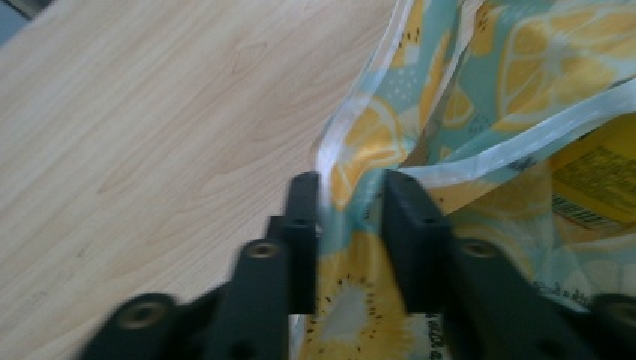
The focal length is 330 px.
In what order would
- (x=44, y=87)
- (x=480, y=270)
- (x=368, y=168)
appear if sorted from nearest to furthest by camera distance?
(x=480, y=270) → (x=368, y=168) → (x=44, y=87)

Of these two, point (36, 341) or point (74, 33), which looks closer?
point (36, 341)

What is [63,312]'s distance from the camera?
0.667 ft

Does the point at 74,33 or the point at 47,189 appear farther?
the point at 74,33

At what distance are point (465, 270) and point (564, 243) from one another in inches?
5.39

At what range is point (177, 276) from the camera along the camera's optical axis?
197 millimetres

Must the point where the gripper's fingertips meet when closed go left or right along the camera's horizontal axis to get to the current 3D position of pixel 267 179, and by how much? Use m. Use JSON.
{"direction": "left", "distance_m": 0.041}

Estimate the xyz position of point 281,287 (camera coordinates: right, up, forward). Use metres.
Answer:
(-0.007, -0.020, 0.060)

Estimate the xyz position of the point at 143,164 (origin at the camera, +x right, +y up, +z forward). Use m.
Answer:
(-0.119, 0.010, 0.223)

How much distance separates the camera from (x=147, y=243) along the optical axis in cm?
20.6

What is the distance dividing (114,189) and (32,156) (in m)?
0.081

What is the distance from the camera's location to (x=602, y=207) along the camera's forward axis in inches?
5.46

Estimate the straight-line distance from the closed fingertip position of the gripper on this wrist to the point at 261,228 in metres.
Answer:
0.096

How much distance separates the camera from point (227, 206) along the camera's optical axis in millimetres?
203

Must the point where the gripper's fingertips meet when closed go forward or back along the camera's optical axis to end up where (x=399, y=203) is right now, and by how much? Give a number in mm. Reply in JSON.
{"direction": "back", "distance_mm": 28}

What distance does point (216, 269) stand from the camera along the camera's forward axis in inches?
7.62

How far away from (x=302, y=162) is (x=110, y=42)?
195 millimetres

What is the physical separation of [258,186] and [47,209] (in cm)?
15.6

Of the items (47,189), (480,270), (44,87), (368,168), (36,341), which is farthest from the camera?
(44,87)

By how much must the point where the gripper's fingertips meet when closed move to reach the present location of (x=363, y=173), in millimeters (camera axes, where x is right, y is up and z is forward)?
(5, 9, -2)

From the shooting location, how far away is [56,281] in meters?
0.210

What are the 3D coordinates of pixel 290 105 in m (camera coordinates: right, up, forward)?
(-0.017, 0.049, 0.214)

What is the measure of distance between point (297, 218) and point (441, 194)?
4.1 centimetres

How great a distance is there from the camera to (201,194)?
0.209 meters

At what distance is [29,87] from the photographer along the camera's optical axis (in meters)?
0.261
